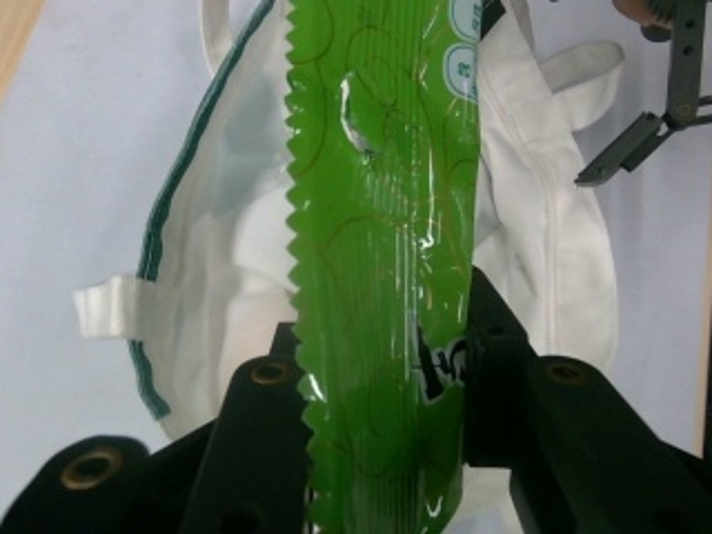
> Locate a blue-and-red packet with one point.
This photo doesn't show any blue-and-red packet.
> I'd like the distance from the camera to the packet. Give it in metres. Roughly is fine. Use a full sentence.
The packet appears at a camera distance of 0.07 meters.
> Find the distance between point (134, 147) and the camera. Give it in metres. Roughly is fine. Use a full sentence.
In camera coordinates, point (134, 147) has a depth of 0.33 meters.
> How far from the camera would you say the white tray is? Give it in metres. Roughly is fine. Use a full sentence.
There isn't a white tray in this view.
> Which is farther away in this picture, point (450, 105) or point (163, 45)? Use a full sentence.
Seen from the camera, of point (450, 105) and point (163, 45) the further one is point (163, 45).
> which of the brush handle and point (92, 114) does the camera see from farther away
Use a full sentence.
I don't see the brush handle anywhere in the frame.
